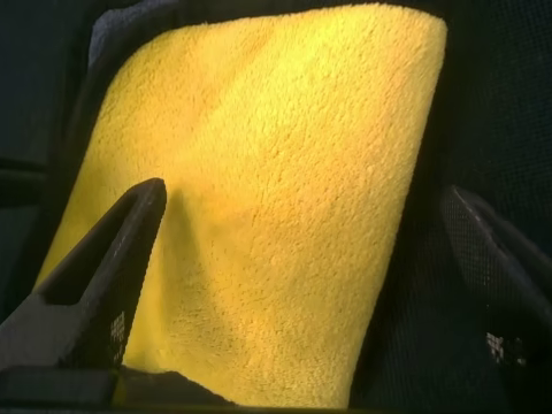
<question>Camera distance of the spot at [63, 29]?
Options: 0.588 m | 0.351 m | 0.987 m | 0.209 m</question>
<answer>0.209 m</answer>
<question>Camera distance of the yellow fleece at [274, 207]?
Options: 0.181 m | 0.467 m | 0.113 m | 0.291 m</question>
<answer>0.113 m</answer>
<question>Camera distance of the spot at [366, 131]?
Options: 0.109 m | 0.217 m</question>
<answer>0.109 m</answer>
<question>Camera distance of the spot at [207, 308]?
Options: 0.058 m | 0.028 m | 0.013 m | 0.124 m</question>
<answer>0.124 m</answer>
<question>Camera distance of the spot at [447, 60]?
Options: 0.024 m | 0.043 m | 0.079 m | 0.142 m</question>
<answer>0.142 m</answer>
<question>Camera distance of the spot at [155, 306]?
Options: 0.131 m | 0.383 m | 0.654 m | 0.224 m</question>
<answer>0.131 m</answer>
